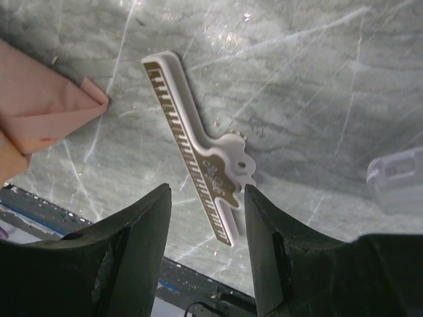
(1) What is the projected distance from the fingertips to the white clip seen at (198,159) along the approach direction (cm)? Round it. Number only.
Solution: 2
